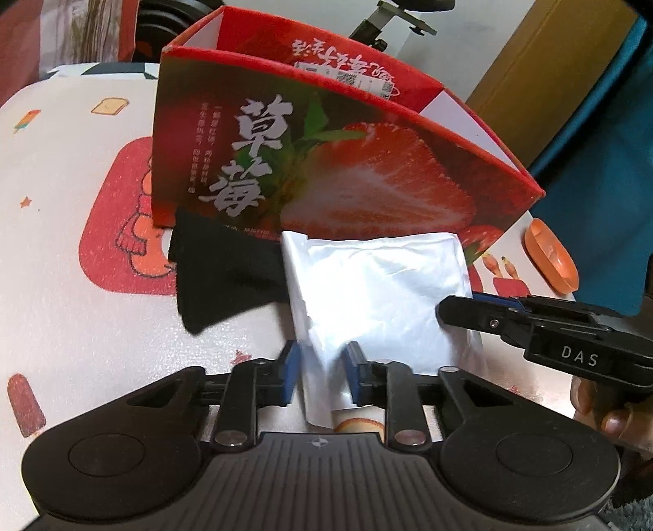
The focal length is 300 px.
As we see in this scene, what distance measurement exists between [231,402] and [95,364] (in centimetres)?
11.4

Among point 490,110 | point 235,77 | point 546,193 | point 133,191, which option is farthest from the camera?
point 490,110

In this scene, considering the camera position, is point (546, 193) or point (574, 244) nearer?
point (574, 244)

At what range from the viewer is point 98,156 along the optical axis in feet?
0.67

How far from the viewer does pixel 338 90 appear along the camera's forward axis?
0.13 metres

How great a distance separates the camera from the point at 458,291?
7.44 inches

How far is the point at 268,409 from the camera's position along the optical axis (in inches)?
6.09

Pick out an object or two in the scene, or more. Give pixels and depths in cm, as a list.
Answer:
- black sock (220, 274): 17.5 cm
- red strawberry box (367, 163): 17.5 cm
- soft white pouch (380, 294): 17.5 cm

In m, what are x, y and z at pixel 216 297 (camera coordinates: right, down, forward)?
(-0.062, 0.013, 0.174)

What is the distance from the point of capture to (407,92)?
1.100 ft

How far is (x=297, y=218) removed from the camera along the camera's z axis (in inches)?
8.14

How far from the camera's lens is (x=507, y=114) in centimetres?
60.0

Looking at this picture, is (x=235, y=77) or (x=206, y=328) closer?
(x=235, y=77)

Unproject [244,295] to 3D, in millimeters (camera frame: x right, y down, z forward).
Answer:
(-47, 12, 184)

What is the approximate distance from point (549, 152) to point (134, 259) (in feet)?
3.40

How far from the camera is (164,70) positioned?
4.16 inches

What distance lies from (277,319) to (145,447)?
0.469 feet

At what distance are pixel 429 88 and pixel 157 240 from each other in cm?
37.0
